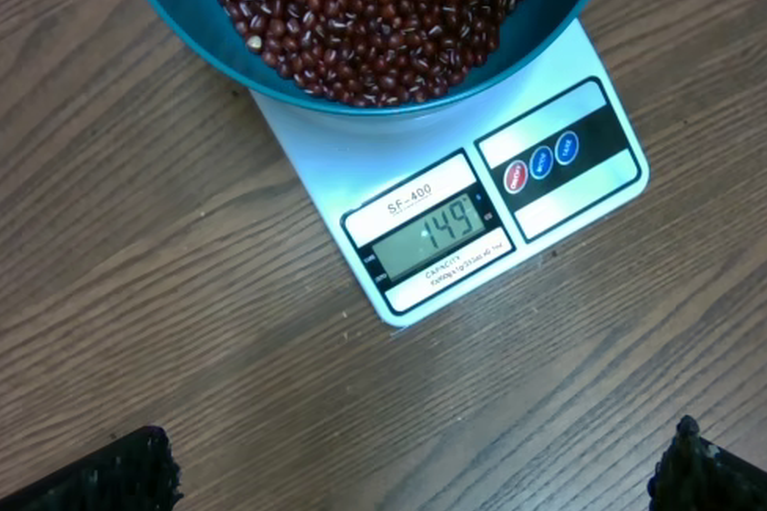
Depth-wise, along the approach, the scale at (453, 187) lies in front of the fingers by 0.16 m.
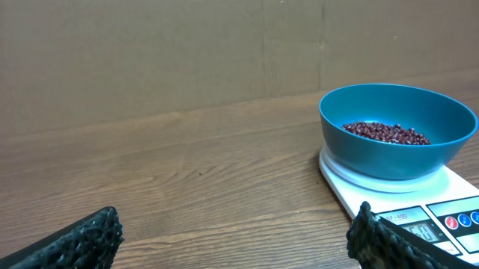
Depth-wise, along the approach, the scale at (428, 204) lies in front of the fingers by 0.14 m.
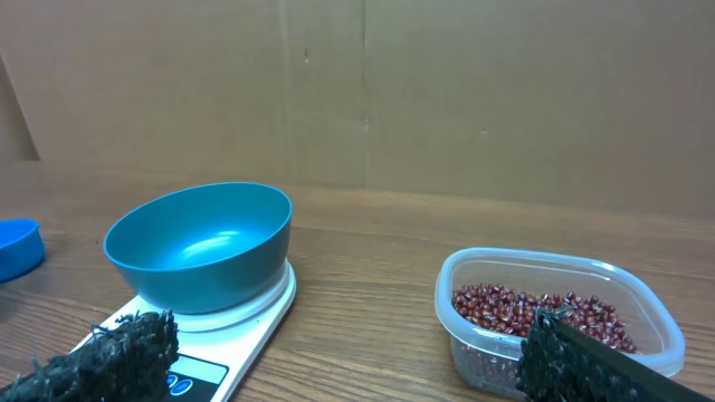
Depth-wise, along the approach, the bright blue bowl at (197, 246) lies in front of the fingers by 0.27 m.
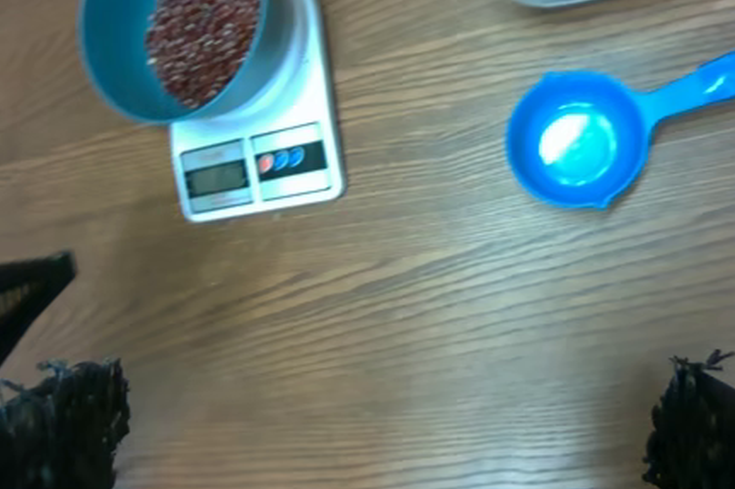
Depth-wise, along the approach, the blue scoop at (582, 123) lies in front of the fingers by 0.29 m.
